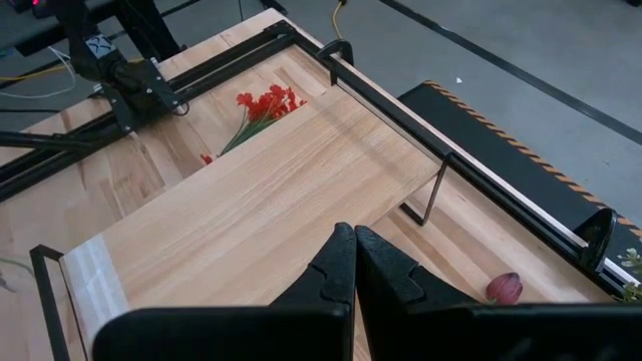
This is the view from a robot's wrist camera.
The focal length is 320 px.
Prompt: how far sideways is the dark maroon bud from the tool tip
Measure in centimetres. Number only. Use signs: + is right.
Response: +21.4

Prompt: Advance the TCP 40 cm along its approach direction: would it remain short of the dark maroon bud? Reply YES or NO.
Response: NO

